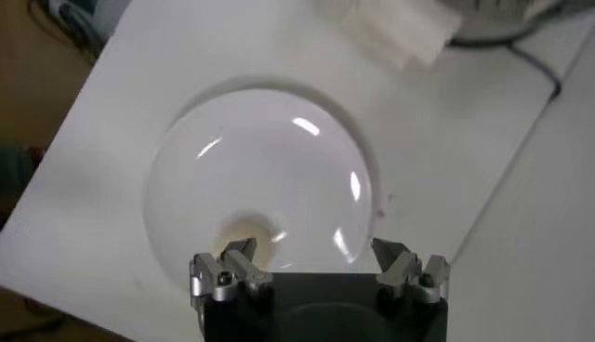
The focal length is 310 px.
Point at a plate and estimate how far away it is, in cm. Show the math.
Pixel: (258, 174)
Edges: (145, 196), (368, 172)
Size in pixels = √((368 - 145)² + (196 - 172)²) = 224 px
Actual size ≈ 30.1 cm
Distance from the camera = focal length · actual size / size in pixels = 310 · 30.1 / 224 = 41.7 cm
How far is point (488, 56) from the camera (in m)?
0.457
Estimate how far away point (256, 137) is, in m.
0.417
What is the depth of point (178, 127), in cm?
39.2
